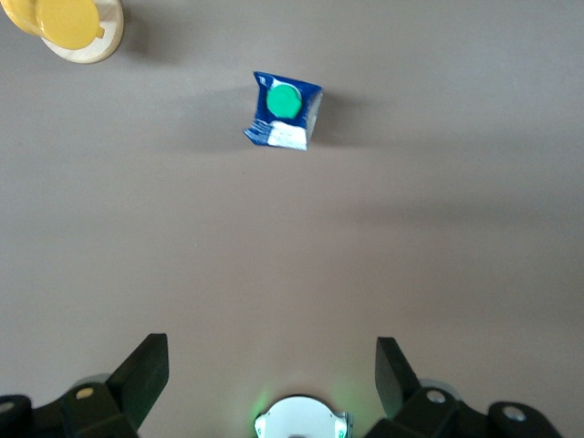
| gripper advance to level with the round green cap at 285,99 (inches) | 7.5 |
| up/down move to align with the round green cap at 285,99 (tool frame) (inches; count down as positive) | -6.5 |
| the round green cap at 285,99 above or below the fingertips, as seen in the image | above |
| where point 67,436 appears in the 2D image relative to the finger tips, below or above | below |
